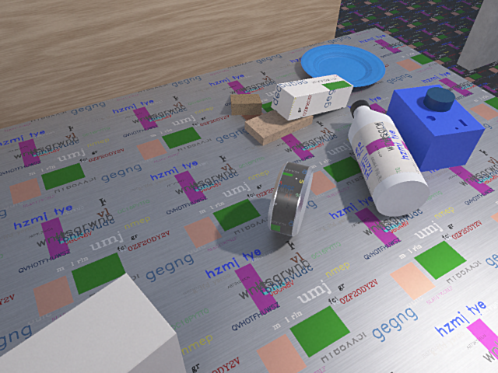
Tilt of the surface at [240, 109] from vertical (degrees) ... 0
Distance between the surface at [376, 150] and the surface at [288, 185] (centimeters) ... 15.2
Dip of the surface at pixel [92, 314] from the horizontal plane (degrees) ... 0
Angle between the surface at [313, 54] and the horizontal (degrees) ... 14
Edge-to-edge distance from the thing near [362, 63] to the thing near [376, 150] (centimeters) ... 8.9
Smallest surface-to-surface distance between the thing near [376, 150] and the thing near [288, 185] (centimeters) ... 7.6
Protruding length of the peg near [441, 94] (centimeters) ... 1.6
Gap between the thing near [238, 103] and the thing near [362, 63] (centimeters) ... 10.2
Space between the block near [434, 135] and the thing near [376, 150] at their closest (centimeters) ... 1.9
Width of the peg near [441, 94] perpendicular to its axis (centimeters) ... 3.9
